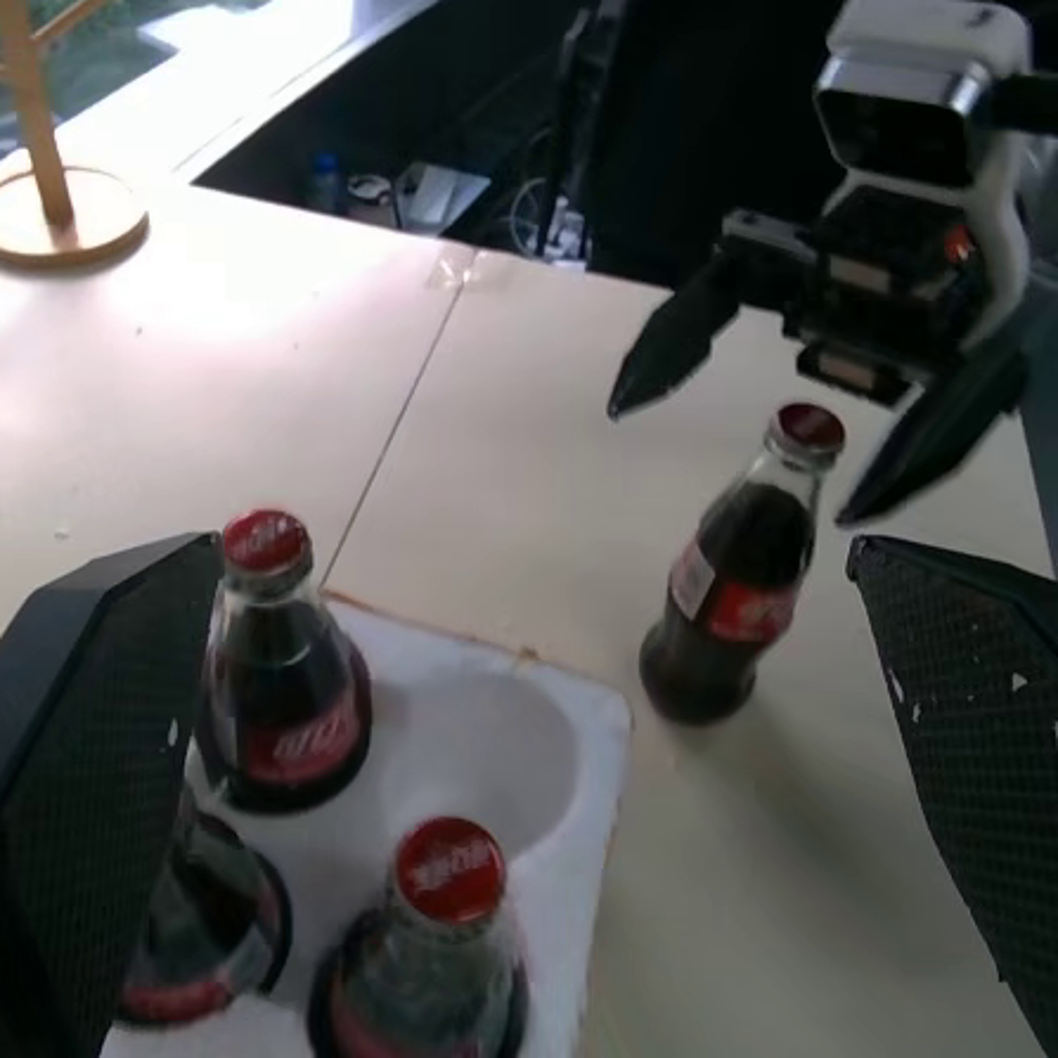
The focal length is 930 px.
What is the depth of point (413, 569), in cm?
48.8
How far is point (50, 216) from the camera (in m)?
0.678
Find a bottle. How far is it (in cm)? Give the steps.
Location: (732, 583)
Endpoints: (690, 542), (798, 583)
Apparent size = sqrt((798 - 690)**2 + (583 - 542)**2) = 116 px
Real size ~ 4.7 cm
Distance from the camera = focal length * real size / apparent size = 930 * 4.7 / 116 = 37.7 cm
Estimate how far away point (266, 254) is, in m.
0.684
